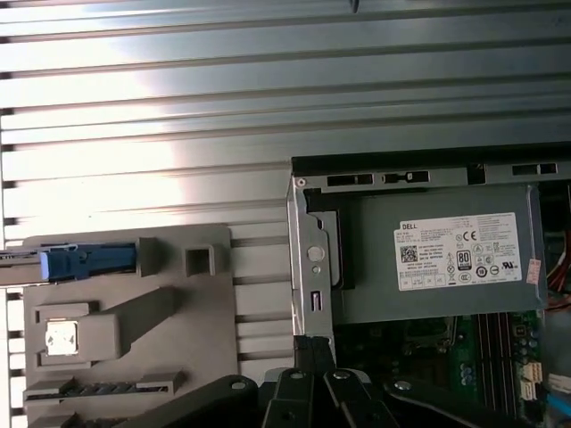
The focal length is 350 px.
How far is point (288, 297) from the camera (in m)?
0.37
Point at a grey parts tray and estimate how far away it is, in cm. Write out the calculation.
Pixel: (191, 345)
Edge pixels: (26, 330), (234, 316)
Size in the image = sqrt((234 - 26)**2 + (330 - 316)**2) = 208 px
Real size ~ 21.5 cm
Depth = focal length * real size / size in the image = 350 * 21.5 / 208 = 36.2 cm
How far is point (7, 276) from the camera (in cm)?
21.7
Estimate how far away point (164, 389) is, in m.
0.34
